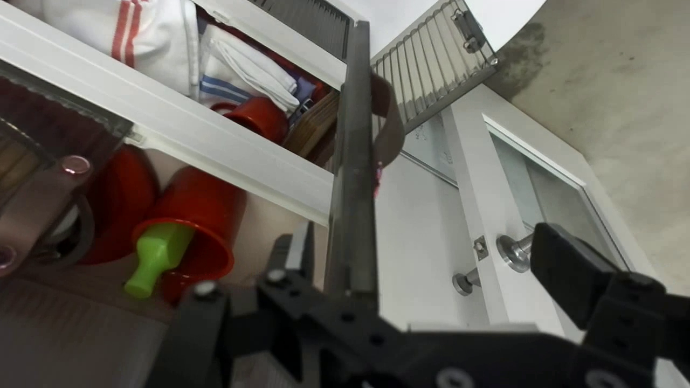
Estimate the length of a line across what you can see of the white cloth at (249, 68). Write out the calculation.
True span ≈ 11.6 cm
Edge pixels: (200, 65), (287, 72)
Span in pixels = √((287 − 200)² + (72 − 65)²) = 87 px
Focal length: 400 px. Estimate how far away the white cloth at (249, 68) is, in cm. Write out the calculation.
Distance = focal length × true span / span in pixels = 400 × 11.6 / 87 = 53.3 cm
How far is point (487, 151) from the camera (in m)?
1.27
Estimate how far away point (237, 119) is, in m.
0.52
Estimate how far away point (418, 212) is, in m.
1.10
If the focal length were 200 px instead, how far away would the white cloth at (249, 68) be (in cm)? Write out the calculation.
Distance = focal length × true span / span in pixels = 200 × 11.6 / 87 = 26.7 cm
